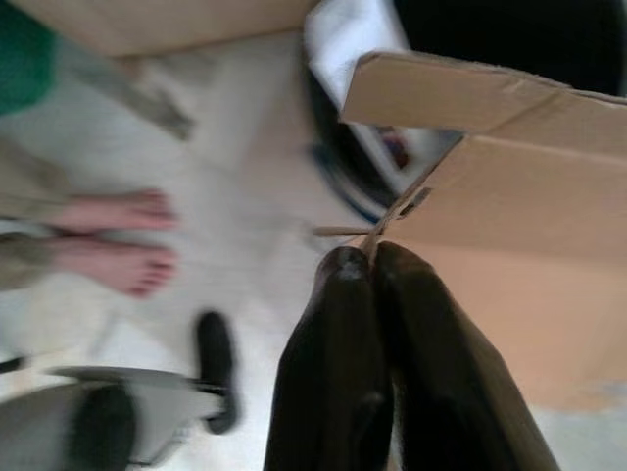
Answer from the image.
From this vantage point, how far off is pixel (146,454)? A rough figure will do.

37 centimeters

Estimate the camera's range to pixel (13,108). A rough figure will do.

85 centimeters

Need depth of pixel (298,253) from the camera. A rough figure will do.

67 centimeters

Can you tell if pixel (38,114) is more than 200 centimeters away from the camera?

no

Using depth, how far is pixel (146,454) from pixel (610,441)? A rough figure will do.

64 centimeters

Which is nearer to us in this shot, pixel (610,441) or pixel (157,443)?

pixel (157,443)

